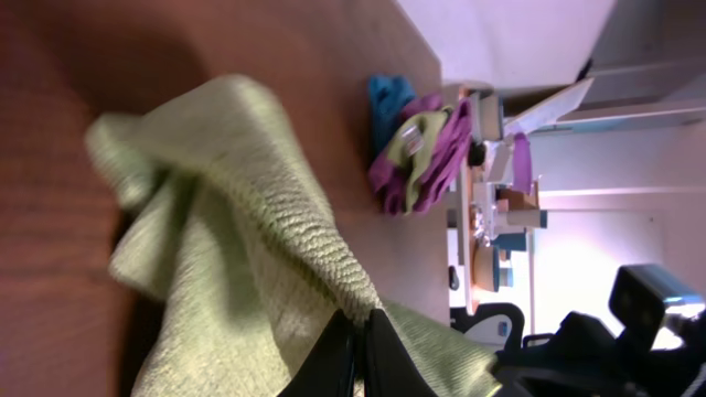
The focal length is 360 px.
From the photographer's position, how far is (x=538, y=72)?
1.11 meters

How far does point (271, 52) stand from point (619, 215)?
3156 mm

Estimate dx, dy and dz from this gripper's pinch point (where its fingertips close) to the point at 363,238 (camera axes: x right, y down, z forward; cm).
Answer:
(1.1, 1.8, 37.3)

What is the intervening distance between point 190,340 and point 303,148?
0.20 metres

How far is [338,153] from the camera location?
16.02 inches

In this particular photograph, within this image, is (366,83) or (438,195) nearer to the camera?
(366,83)

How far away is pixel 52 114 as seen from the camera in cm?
15.4

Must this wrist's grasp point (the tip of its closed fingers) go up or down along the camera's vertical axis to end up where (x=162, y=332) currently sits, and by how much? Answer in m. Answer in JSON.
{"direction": "down", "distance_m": 0.036}

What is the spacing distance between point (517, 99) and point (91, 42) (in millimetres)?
1502

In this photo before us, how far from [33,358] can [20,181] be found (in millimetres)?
74

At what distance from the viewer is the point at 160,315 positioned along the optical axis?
200 millimetres

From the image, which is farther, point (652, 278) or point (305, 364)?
point (652, 278)

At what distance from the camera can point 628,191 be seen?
2606mm

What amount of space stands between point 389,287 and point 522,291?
2.87 meters

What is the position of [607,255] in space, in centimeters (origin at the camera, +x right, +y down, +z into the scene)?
(194.8, 43.4, 274.8)

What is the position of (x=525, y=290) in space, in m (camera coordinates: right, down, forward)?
(1.424, 0.765, 2.987)

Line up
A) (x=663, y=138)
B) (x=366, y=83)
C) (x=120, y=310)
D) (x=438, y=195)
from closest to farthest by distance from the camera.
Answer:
(x=120, y=310) < (x=366, y=83) < (x=438, y=195) < (x=663, y=138)

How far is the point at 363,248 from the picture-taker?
46.7 centimetres

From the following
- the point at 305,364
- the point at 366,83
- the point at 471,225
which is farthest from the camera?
the point at 471,225

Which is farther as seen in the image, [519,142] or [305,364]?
[519,142]

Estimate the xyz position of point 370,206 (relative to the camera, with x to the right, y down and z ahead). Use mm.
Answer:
(20, 10, 491)

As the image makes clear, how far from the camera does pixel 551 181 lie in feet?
9.10

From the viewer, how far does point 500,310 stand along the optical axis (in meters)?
1.80

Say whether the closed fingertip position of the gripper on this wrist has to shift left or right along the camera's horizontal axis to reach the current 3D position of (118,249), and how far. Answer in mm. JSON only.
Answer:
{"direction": "left", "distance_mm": 117}

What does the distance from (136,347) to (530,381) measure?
0.821 ft

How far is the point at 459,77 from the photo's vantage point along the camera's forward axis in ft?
3.63

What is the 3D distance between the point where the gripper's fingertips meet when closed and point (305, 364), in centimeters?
3.3
